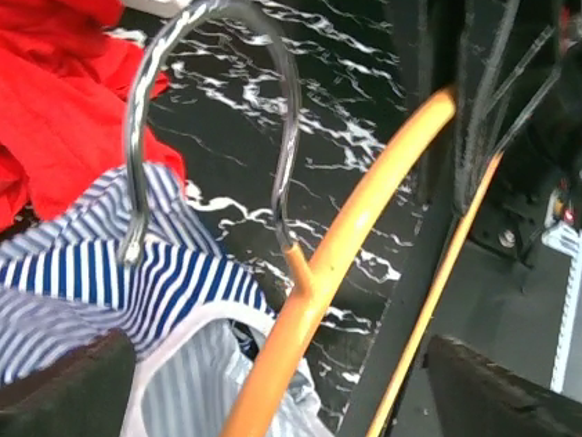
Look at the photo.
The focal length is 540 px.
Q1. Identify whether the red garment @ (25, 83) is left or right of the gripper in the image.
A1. left

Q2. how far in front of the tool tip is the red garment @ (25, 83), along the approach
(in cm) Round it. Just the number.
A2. 31

